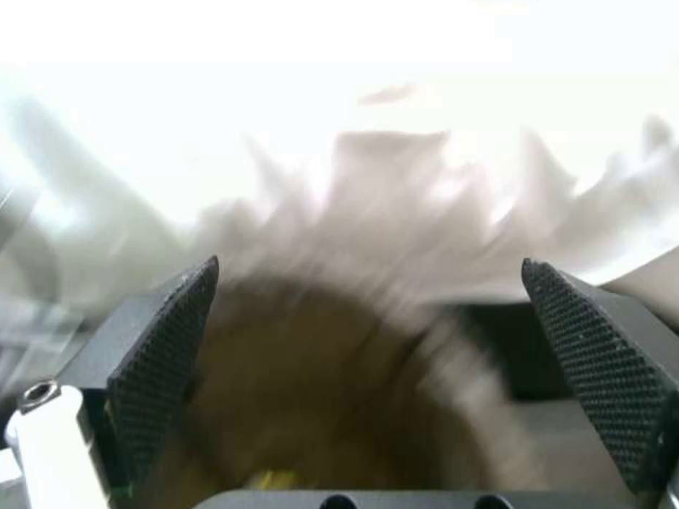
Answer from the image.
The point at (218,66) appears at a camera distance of 26.3cm.
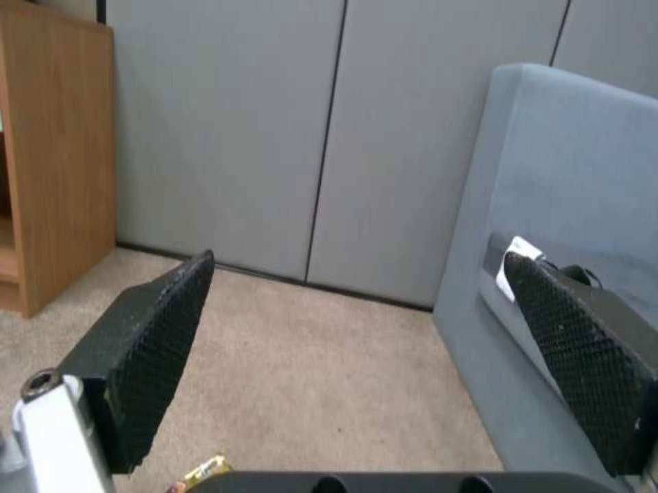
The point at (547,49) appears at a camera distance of 85.2cm.
